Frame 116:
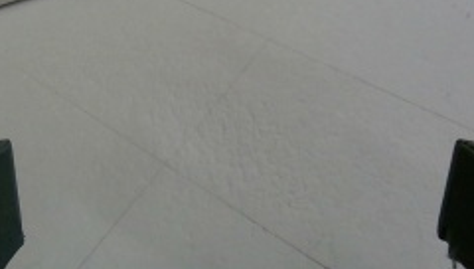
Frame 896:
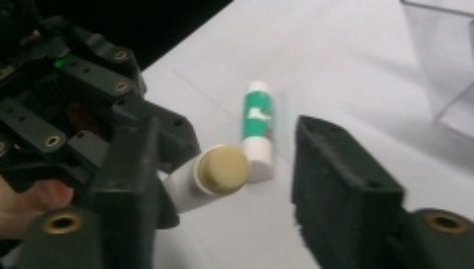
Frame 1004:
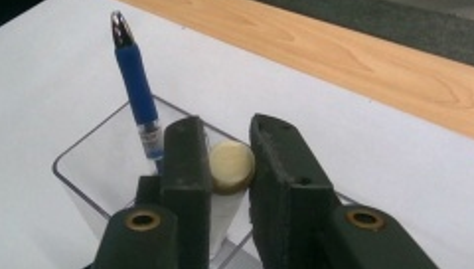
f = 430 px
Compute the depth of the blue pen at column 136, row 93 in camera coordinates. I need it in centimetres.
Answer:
About 19.9 centimetres.
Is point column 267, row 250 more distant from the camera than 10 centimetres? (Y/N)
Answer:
N
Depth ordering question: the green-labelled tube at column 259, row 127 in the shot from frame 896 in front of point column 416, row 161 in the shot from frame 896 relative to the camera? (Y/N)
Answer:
N
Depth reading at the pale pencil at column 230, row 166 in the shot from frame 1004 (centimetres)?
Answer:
Looks like 9.6 centimetres.
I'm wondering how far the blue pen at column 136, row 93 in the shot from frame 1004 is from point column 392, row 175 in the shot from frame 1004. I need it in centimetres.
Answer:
approx 17.7 centimetres
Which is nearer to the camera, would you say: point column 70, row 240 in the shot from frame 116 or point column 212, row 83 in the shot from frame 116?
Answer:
Point column 70, row 240 in the shot from frame 116, by the look of it.
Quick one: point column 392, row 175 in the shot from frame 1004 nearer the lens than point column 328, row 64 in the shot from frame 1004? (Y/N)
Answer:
Y
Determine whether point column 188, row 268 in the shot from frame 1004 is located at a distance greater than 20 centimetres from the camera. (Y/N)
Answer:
N
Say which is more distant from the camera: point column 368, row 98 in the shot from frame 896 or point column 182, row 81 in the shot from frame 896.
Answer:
That's point column 182, row 81 in the shot from frame 896.
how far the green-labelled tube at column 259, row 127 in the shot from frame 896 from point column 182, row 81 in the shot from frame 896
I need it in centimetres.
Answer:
roughly 17.9 centimetres
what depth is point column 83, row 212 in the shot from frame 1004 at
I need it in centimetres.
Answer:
That's 19.3 centimetres.
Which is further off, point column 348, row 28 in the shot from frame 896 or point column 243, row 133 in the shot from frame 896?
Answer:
I'd go with point column 348, row 28 in the shot from frame 896.
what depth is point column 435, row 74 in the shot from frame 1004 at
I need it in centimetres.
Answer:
38.0 centimetres.
